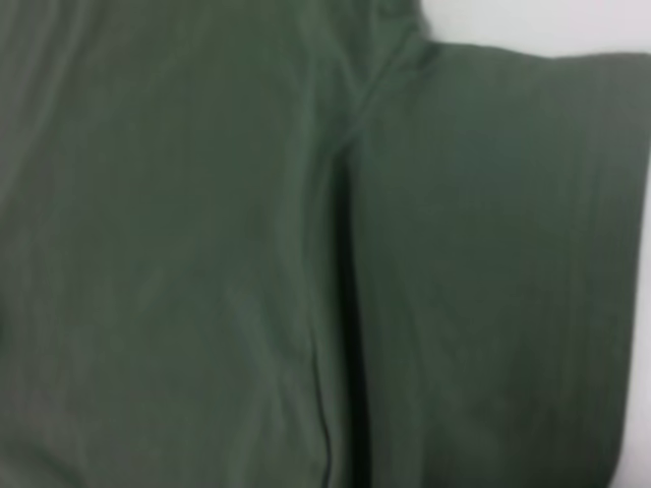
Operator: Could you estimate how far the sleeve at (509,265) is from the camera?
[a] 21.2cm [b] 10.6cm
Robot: [a] 21.2cm
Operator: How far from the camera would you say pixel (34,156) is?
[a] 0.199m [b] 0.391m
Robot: [b] 0.391m
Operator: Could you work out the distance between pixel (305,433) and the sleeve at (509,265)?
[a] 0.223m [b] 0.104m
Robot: [b] 0.104m
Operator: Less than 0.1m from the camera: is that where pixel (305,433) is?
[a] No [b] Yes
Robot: [a] No
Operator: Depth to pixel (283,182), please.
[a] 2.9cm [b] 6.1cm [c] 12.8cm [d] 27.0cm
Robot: [d] 27.0cm
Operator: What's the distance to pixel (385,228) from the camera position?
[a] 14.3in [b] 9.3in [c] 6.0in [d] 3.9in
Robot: [b] 9.3in
